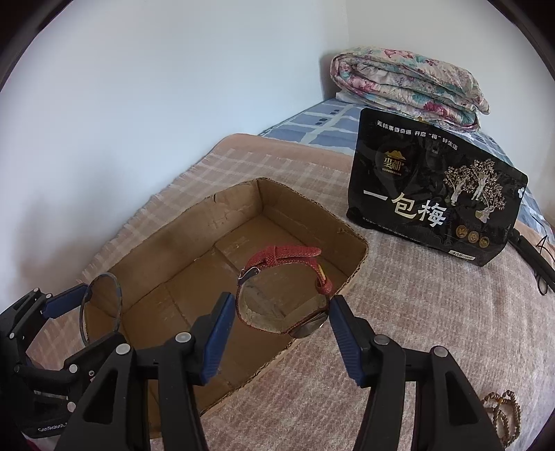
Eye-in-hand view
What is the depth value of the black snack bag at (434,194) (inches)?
7.7 inches

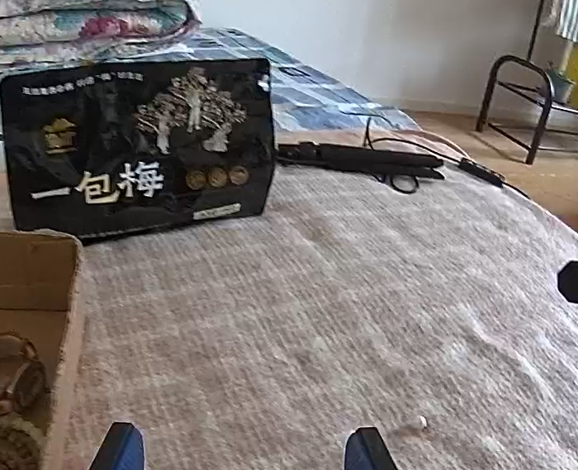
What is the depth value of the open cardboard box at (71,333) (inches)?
9.7 inches

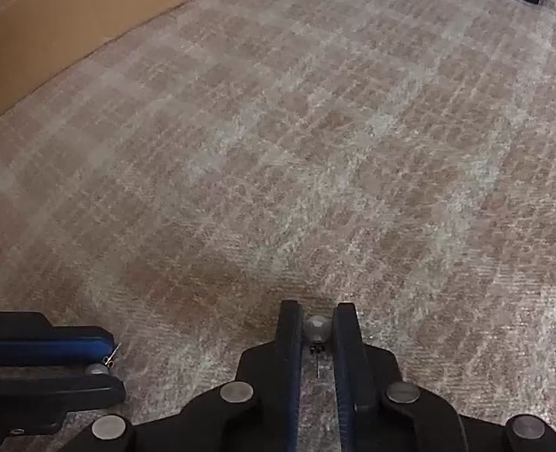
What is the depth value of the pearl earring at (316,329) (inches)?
4.8 inches

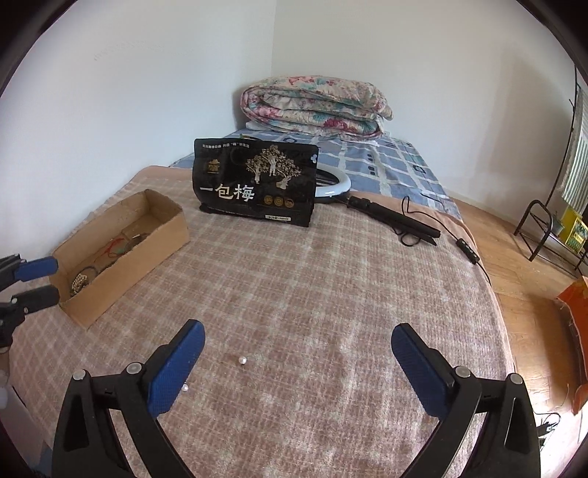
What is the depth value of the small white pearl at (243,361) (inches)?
8.8 inches

